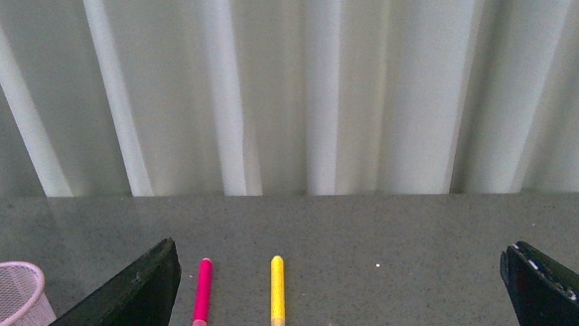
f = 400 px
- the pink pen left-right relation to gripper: Left
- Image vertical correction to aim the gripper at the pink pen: Down
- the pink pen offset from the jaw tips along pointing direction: 220 mm
